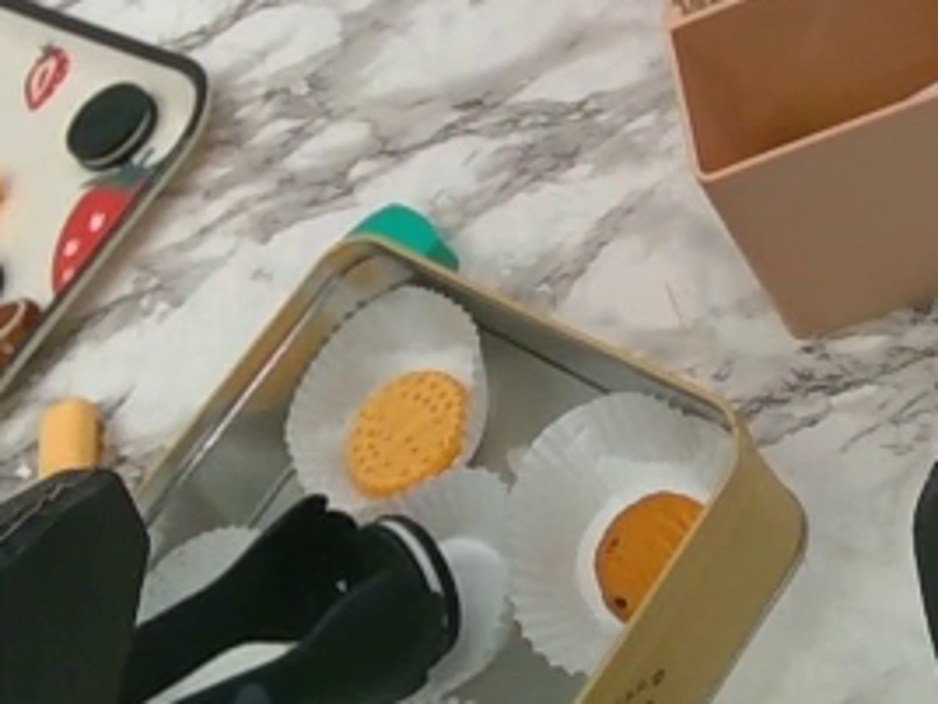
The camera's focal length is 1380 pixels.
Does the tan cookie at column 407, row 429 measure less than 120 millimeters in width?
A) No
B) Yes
B) Yes
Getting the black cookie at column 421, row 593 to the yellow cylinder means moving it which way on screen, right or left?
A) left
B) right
A) left
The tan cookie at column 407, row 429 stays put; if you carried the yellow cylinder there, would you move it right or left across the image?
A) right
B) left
A) right
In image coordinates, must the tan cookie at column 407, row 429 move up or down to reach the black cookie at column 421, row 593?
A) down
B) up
A) down
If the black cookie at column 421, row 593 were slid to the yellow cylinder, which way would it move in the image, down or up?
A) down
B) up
B) up
